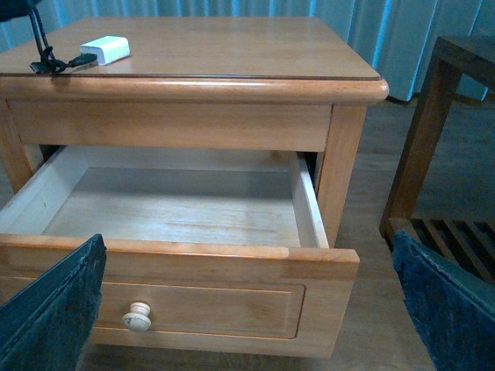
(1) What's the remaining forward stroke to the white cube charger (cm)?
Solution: Approx. 35.3 centimetres.
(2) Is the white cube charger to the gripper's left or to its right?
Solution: Left.
